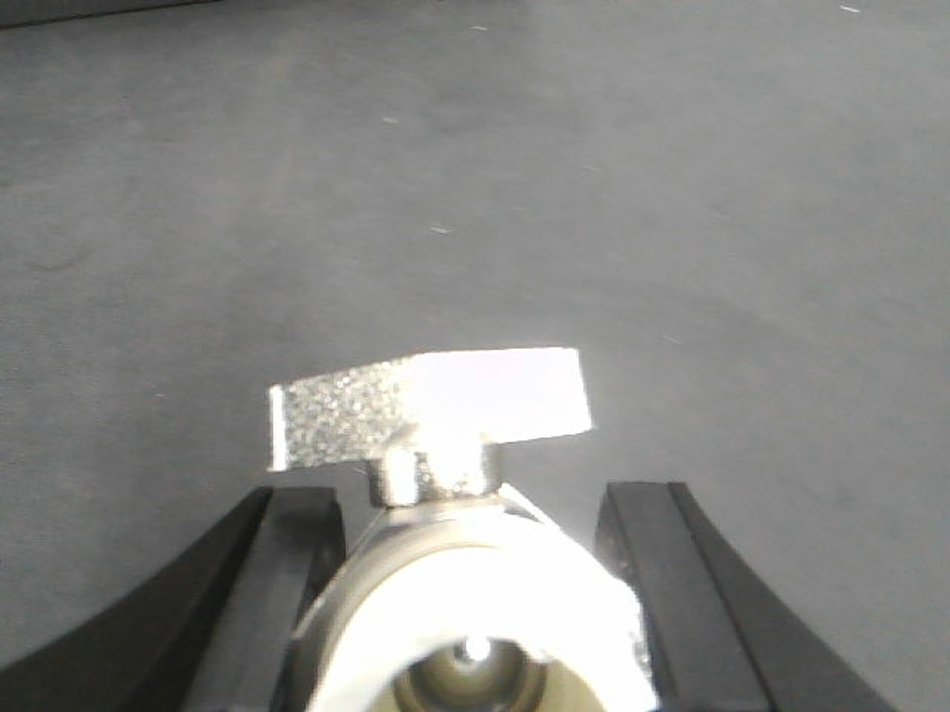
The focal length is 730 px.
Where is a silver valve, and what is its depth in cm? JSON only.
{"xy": [426, 416], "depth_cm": 10.5}
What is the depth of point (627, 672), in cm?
7.9
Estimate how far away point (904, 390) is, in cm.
43.2
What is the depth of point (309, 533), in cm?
10.2
